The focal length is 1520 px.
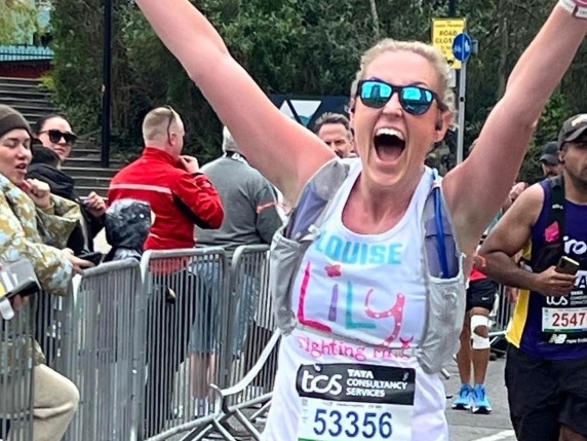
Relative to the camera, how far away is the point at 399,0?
39907mm

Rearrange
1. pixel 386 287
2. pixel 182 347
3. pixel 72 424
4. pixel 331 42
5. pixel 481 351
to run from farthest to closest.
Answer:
pixel 331 42, pixel 481 351, pixel 182 347, pixel 72 424, pixel 386 287

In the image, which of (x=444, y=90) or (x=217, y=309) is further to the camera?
(x=217, y=309)

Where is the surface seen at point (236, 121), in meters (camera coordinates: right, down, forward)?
(-0.13, -0.23, 3.59)

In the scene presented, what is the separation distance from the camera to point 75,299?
21.2 feet

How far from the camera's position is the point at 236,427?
34.3ft

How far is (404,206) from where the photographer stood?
139 inches

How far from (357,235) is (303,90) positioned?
3525 cm

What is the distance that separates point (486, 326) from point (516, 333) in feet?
15.2

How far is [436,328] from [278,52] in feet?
113

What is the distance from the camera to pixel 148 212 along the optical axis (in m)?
8.25

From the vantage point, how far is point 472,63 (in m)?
40.1

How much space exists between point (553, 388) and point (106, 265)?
2.09 meters

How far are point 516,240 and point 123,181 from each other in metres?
3.26

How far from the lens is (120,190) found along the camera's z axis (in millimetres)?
9377

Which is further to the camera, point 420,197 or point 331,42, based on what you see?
point 331,42

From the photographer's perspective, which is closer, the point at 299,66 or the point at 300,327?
the point at 300,327

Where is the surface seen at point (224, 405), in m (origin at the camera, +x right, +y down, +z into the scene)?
(-0.42, 1.13, 9.31)

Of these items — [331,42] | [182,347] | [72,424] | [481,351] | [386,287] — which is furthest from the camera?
[331,42]

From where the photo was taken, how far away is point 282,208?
34.7ft

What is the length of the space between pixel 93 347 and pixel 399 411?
141 inches

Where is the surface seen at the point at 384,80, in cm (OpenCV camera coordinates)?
(21, -32, 349)

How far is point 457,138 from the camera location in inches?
1105
